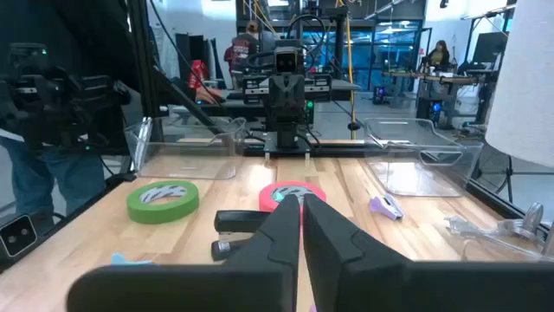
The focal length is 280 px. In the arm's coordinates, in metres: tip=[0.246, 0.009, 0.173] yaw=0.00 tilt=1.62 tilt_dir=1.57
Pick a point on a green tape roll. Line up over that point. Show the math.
Green tape roll: at (149, 213)
Spot straight below the gripper: below the picture
Error right in the picture ≈ -0.211 m
Error up in the picture ≈ 0.301 m
Picture right, in the arm's axes = (cos(yaw), sin(yaw)) = (cos(0.00), sin(0.00)) = (1.000, 0.000)
Picture up, in the arm's axes = (-sin(yaw), cos(yaw)) = (0.000, 1.000)
Move = error right × picture right + error up × picture up = -0.211 × (1.000, 0.000) + 0.301 × (0.000, 1.000) = (-0.211, 0.301) m
New position = tip + move = (0.246, 0.009) + (-0.211, 0.301) = (0.035, 0.310) m
Distance to move = √((-0.211)² + 0.301²) = 0.368 m
Lined up before the move (within 0.02 m)? 0.368 ≥ 0.02, so no
